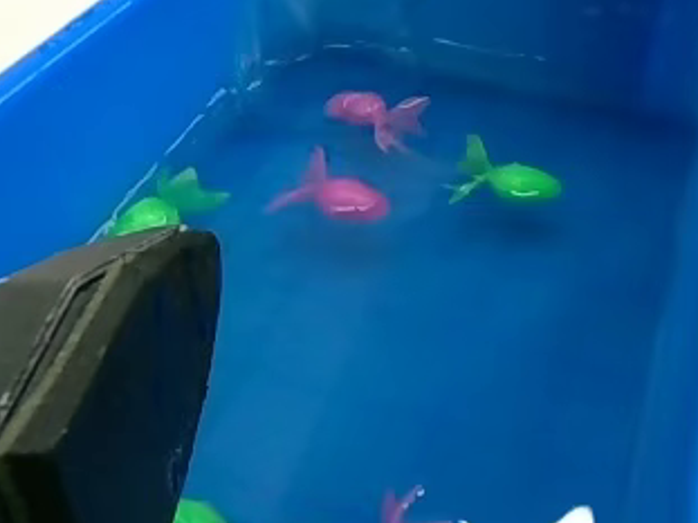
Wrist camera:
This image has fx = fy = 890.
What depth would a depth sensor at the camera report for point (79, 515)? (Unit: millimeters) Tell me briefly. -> The depth of point (79, 515) is 63 millimeters.
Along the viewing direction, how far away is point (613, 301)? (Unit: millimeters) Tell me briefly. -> The distance from the camera to point (613, 301) is 257 millimeters.
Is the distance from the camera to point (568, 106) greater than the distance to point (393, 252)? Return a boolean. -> True
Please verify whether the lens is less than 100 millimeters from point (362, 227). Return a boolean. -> False
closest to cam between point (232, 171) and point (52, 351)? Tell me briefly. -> Depth-wise, of point (232, 171) and point (52, 351), the nearer is point (52, 351).
